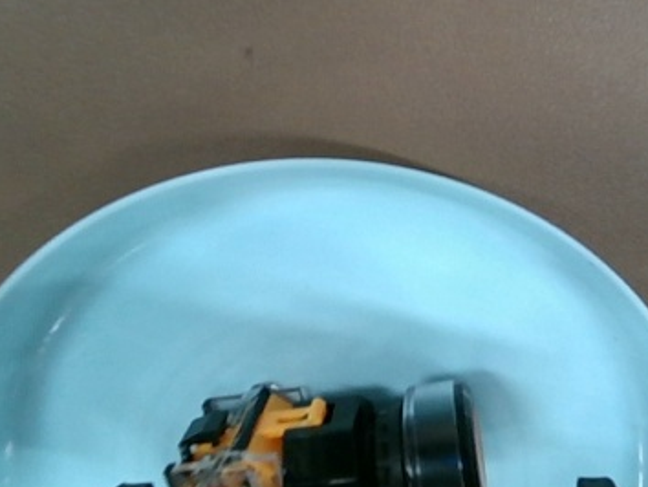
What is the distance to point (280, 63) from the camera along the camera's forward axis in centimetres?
15.6

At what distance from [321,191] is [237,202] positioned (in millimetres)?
19

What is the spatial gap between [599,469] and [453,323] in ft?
0.19

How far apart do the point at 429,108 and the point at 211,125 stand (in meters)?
0.05

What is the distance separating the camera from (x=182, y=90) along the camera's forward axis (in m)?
0.16

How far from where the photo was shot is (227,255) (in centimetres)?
17.0

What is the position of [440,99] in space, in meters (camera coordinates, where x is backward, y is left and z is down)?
(-0.155, -0.026, -0.032)

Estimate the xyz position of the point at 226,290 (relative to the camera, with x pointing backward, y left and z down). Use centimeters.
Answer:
(-17.3, 2.3, 1.1)

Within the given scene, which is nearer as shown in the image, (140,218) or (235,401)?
(140,218)

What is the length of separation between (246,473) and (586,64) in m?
0.12

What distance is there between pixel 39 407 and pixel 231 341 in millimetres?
51

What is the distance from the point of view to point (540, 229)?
142 millimetres

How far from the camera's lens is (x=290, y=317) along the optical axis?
6.87 inches

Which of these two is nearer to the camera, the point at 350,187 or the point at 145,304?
the point at 350,187

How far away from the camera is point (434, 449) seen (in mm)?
154

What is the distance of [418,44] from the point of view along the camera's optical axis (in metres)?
0.15

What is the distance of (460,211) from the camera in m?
0.15

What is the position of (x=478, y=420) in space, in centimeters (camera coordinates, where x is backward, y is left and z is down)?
(-18.0, -4.0, 4.5)

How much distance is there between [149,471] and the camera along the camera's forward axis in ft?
0.63

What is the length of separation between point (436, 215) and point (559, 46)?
0.05 metres

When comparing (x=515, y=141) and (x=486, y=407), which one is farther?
(x=486, y=407)
